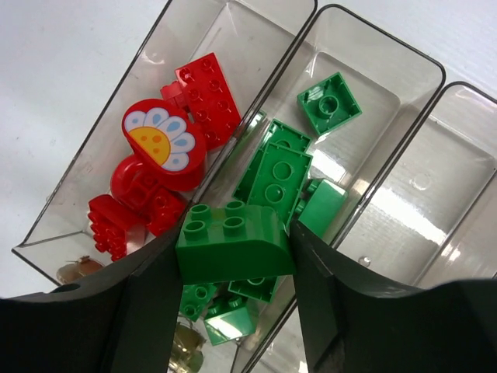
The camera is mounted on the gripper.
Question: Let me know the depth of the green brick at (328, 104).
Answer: 20.5 centimeters

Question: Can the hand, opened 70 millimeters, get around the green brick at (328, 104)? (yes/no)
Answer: yes

